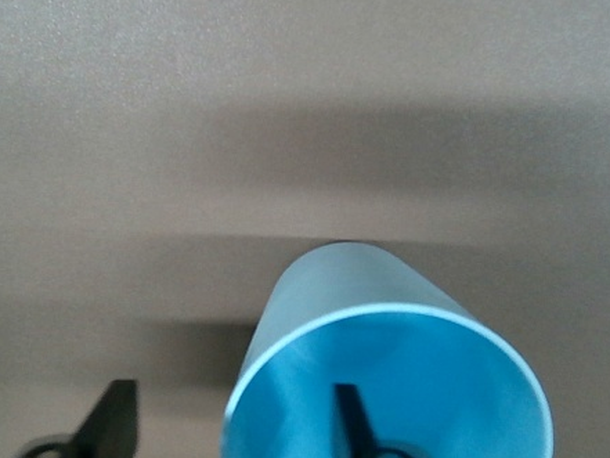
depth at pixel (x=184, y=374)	8 in
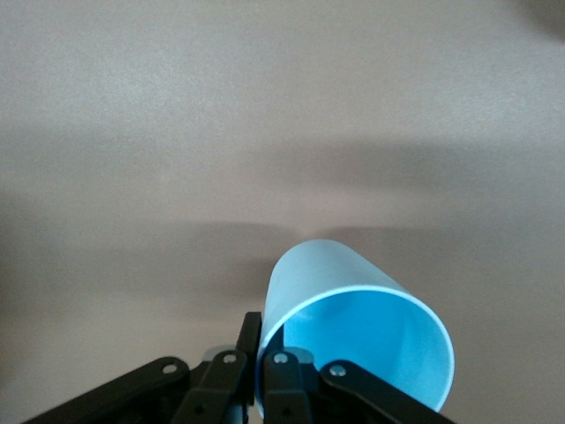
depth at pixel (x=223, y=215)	10 in
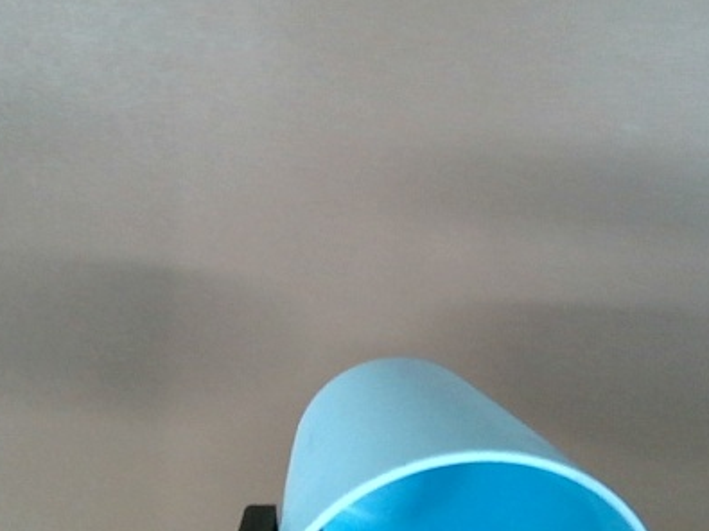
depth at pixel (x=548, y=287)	13 in
